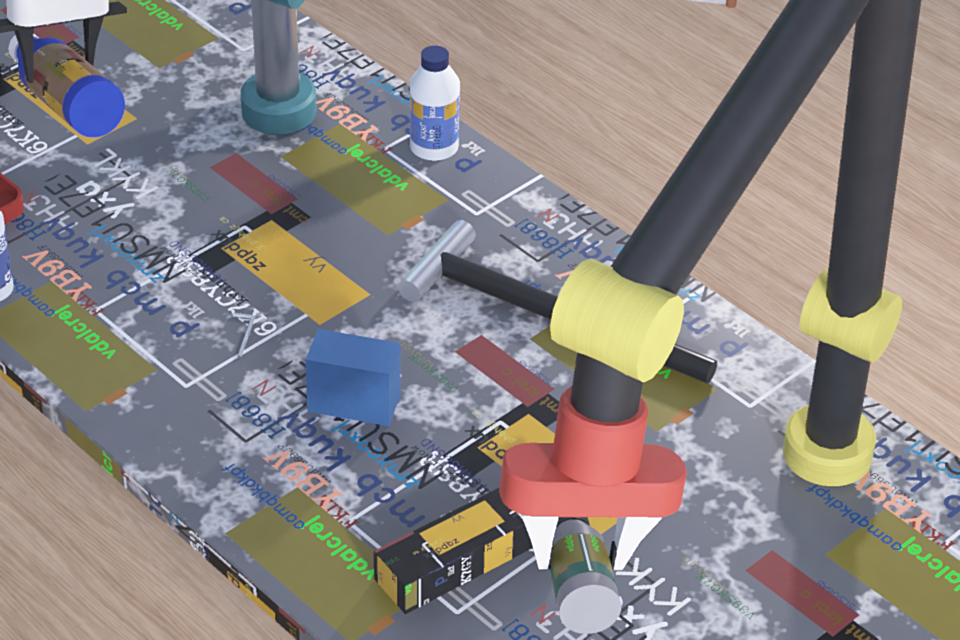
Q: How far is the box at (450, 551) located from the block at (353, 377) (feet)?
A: approximately 0.7 feet
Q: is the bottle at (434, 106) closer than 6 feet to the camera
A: nope
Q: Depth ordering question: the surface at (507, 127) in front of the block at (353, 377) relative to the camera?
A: nope
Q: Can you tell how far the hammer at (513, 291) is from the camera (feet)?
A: approximately 8.0 feet
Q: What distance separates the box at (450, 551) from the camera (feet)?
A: approximately 7.1 feet
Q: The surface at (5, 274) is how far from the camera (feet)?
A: approximately 8.0 feet
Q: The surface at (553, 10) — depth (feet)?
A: approximately 13.3 feet
